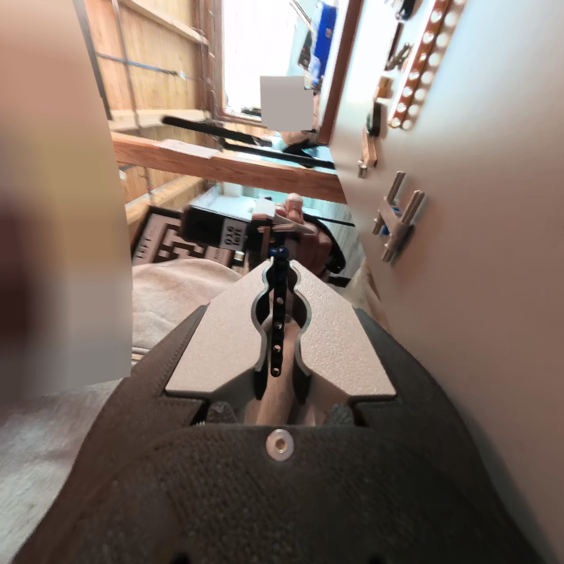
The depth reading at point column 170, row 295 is 31.4 centimetres.
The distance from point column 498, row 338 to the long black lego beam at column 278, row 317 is 10.9 centimetres.
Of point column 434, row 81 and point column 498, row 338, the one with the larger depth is point column 434, row 81.
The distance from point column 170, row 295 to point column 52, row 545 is 29.6 centimetres.
